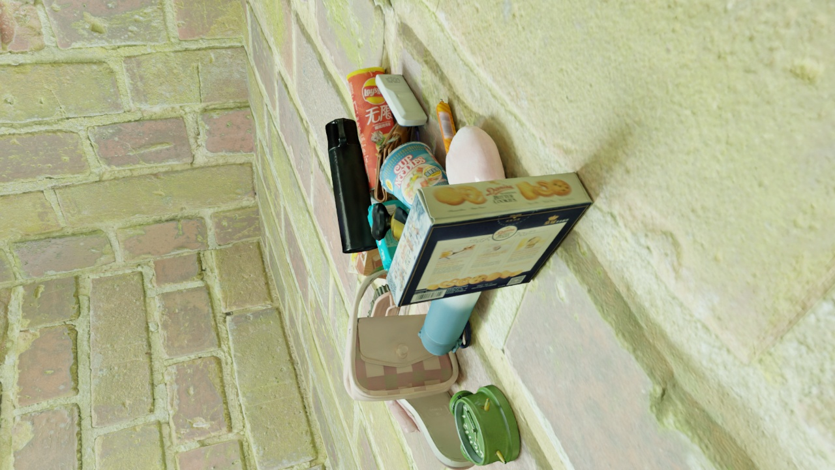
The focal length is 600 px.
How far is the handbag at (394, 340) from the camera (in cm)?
104.8
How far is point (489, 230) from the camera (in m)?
0.64
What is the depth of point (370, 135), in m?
1.06
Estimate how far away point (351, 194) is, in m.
1.06
